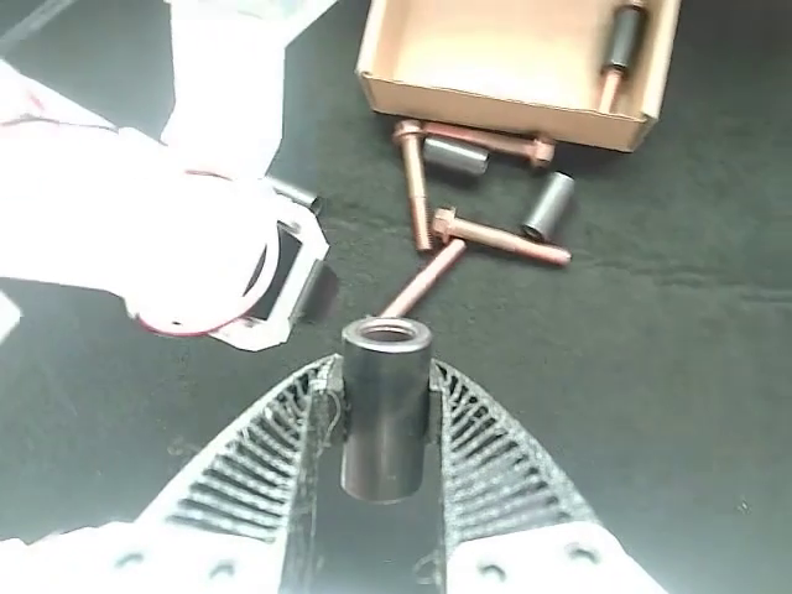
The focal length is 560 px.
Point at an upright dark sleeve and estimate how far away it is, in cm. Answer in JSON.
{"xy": [385, 427], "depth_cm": 11.7}
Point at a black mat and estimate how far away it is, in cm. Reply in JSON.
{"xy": [644, 373], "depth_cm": 28.7}
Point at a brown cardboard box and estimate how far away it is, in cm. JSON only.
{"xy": [495, 104], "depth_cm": 29.0}
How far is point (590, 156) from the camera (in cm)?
31.3
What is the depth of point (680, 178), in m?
0.30
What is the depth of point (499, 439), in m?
0.10
